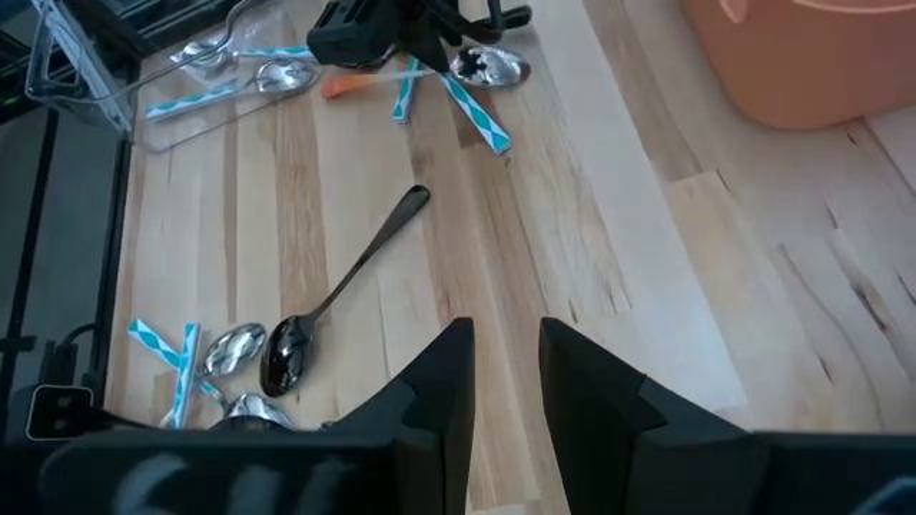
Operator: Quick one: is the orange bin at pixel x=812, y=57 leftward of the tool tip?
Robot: no
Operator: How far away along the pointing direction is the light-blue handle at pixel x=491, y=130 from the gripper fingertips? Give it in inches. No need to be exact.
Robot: 11in
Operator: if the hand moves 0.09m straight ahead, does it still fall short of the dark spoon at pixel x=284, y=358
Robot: yes
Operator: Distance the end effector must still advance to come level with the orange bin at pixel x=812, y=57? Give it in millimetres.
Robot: 159mm
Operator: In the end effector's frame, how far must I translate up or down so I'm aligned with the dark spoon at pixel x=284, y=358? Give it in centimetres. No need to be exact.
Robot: down 13cm
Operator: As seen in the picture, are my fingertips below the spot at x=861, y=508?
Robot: no
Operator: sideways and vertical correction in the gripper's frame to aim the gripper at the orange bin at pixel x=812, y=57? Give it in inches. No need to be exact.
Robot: right 7in, up 3in
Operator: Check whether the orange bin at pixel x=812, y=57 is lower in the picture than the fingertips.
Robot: no
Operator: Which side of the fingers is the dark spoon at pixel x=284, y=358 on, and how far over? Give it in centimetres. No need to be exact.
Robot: left 14cm
